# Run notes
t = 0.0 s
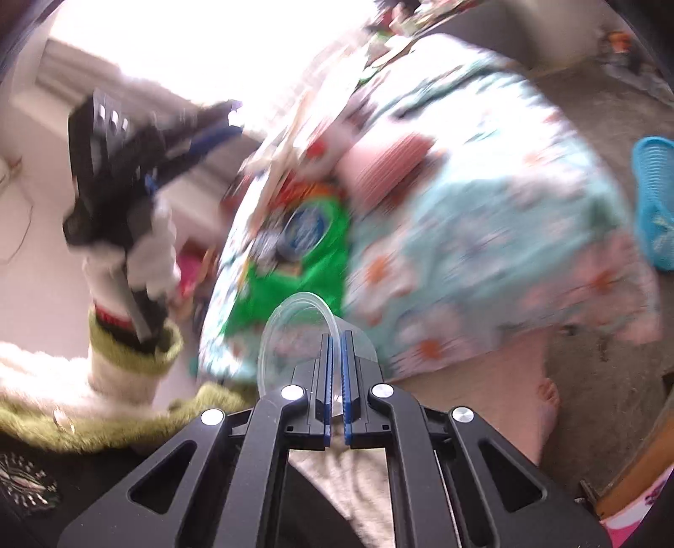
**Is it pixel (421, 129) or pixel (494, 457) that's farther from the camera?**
pixel (421, 129)

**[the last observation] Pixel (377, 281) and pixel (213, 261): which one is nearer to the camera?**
pixel (377, 281)

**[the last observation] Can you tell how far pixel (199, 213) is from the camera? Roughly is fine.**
1343 mm

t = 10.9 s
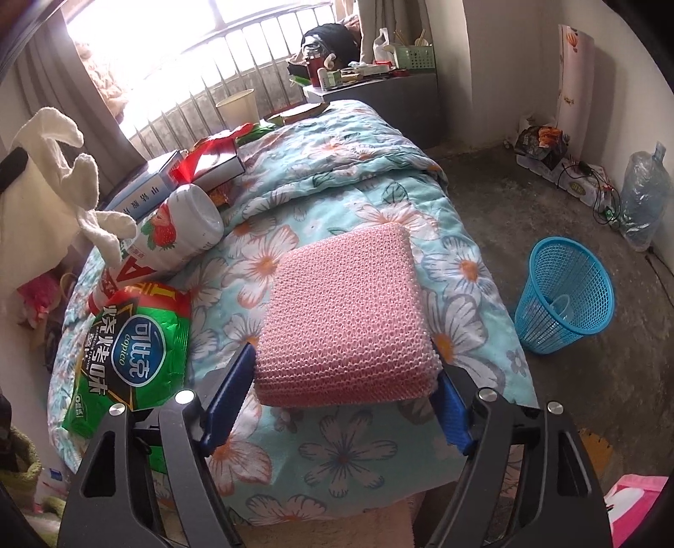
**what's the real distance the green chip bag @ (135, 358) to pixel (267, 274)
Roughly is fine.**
126 mm

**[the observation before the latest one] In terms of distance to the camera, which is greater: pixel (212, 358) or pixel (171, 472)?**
pixel (212, 358)

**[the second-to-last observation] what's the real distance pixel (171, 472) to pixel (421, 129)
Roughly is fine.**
312 mm

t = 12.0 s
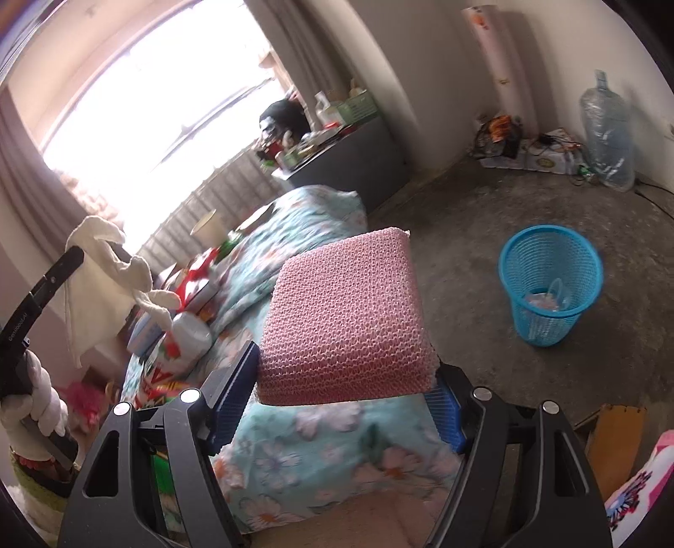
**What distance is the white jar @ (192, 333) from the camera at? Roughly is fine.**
293 mm

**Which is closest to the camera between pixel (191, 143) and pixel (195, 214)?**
pixel (191, 143)

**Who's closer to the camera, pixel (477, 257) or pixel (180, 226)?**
pixel (477, 257)

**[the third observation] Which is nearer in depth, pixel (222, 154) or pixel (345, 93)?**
pixel (345, 93)

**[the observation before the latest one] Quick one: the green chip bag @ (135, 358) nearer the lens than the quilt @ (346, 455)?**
no

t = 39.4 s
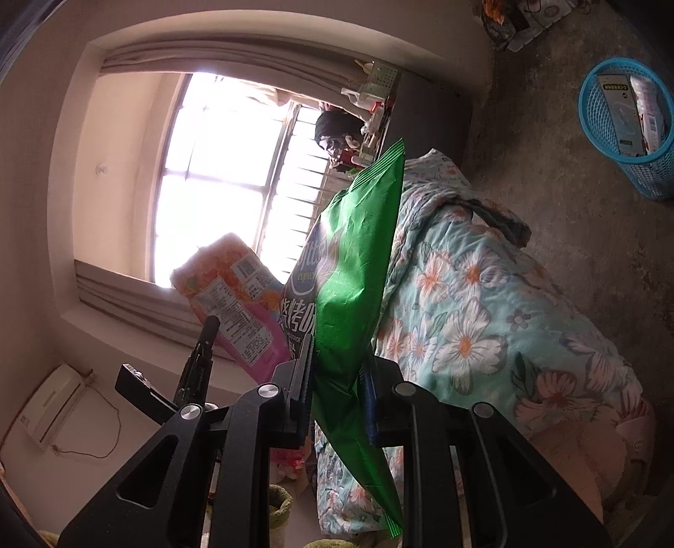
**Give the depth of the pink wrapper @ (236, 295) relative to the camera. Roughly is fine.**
335 mm

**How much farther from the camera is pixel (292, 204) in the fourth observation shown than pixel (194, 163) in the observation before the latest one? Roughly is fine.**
480 mm

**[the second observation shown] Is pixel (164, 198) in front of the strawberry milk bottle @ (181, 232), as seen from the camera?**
no

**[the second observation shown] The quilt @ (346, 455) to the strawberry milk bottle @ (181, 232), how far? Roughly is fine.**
196 mm

